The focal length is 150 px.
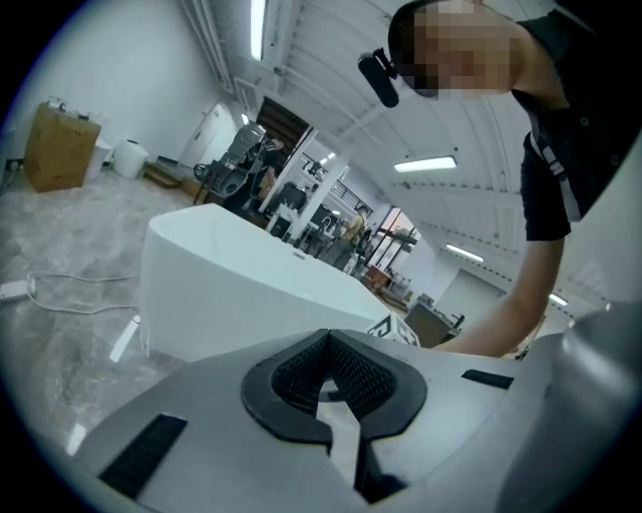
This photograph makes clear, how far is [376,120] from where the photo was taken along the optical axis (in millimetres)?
1986

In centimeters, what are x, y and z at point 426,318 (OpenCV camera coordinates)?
(106.1, 65.4, 137.2)

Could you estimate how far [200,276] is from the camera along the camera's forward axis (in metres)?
0.37

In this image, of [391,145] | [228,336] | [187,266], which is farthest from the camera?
[391,145]

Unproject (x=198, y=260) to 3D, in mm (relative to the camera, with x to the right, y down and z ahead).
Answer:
(-368, 9, 356)

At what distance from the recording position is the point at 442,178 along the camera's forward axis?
86.32 inches

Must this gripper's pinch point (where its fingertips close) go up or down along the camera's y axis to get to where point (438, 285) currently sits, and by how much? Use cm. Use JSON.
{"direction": "down", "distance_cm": 82.8}

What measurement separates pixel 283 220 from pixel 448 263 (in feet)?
16.26

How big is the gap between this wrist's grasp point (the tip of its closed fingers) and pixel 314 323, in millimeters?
493

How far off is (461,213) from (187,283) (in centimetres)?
407.4

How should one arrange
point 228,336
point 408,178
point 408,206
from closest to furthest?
point 228,336, point 408,178, point 408,206

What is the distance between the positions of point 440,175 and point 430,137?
2.622 ft

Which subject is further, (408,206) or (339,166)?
(408,206)

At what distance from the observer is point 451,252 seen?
404.3 centimetres

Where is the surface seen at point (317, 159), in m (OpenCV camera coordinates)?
(-0.257, -2.665, 3.722)

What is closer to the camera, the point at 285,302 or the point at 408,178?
the point at 285,302

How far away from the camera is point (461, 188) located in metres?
2.01

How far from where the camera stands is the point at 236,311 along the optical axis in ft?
1.47

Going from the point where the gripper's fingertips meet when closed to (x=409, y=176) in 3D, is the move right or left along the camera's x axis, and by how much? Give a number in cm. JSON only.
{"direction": "right", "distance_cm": 179.5}

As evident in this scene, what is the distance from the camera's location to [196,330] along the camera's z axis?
0.43 meters

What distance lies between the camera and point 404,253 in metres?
4.58

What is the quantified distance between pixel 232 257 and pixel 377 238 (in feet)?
15.71

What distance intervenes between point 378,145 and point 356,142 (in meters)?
0.63

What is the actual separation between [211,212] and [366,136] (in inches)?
121.73

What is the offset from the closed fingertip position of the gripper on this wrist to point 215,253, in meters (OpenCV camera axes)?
(-0.360, -0.062, 0.303)

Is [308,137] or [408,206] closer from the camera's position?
[308,137]

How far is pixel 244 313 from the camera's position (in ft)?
1.50
